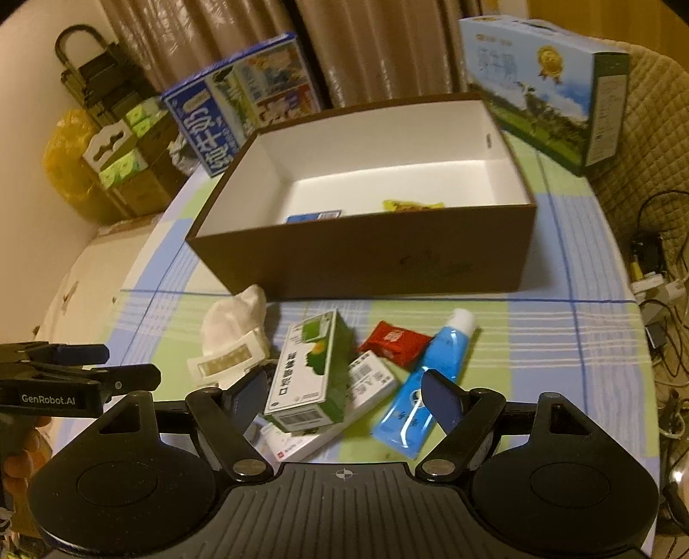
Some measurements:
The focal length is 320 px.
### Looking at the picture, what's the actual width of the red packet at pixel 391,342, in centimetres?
Approximately 3.2 centimetres.

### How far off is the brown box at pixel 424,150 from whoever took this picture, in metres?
I'd estimate 0.437 metres.

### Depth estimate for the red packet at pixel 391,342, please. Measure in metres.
Looks like 0.286 metres.

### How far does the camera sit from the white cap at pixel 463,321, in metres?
Maybe 0.280 metres.

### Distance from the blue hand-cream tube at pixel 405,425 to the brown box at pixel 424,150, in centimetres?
They're about 38.2 centimetres apart.

